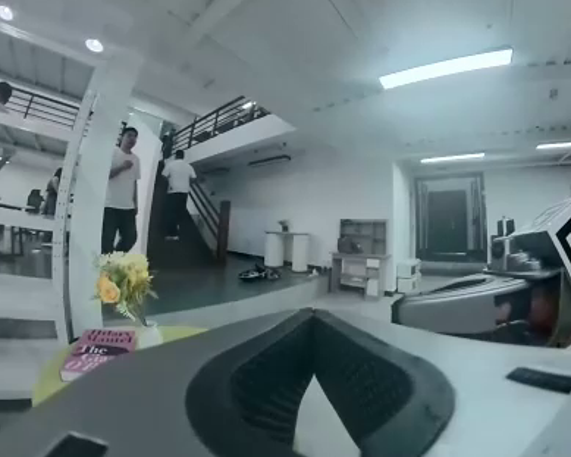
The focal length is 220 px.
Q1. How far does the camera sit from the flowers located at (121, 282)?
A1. 0.45m.

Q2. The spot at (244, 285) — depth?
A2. 3.04m.

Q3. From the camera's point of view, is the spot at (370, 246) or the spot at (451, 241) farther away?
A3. The spot at (451, 241).

